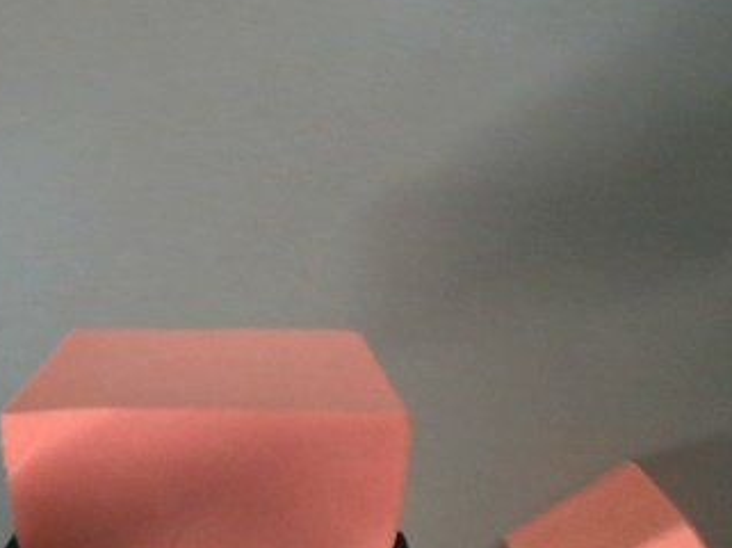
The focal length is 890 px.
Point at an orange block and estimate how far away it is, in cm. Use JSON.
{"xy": [208, 478], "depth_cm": 13.3}
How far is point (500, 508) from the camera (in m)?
0.36
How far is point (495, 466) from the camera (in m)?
0.36
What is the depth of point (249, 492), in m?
0.13
